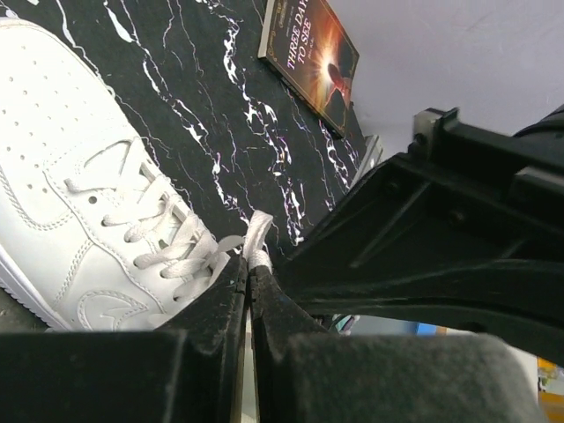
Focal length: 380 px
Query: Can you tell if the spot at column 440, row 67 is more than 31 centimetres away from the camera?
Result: Yes
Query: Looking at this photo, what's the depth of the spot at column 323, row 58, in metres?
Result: Around 0.531 metres
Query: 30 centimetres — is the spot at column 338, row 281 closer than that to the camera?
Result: Yes
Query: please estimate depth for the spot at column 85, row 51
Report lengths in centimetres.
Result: Around 25.3 centimetres
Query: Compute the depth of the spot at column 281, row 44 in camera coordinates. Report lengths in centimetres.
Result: Around 44.6 centimetres
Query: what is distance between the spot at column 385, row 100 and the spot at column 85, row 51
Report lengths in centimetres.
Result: Around 51.1 centimetres
